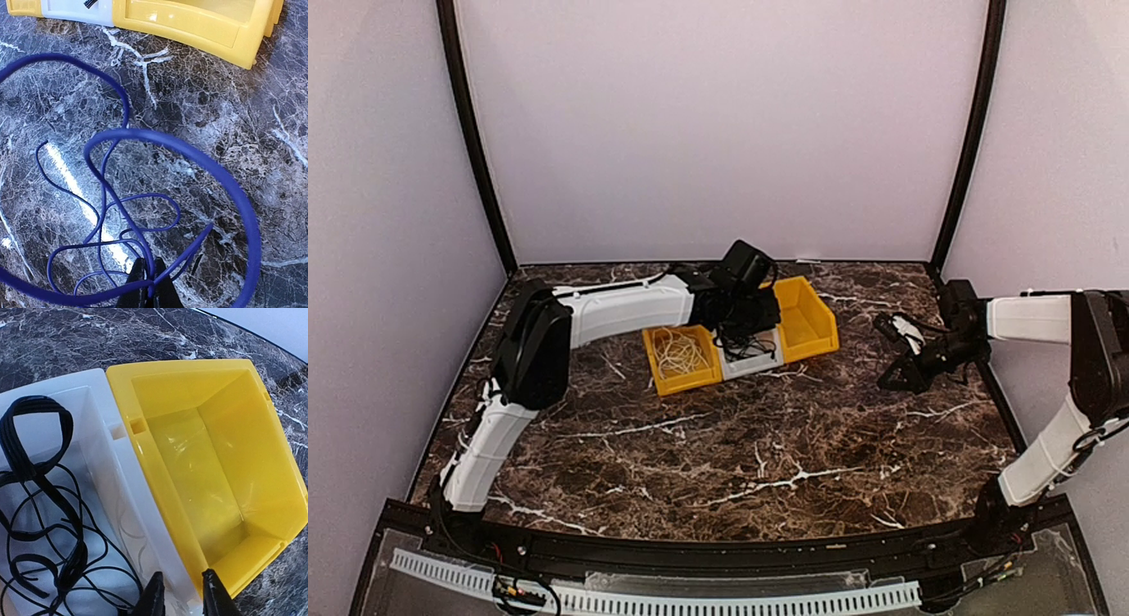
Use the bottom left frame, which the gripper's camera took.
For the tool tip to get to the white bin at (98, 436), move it 4.5 centimetres to the left, 5.5 centimetres up and 4.4 centimetres forward.
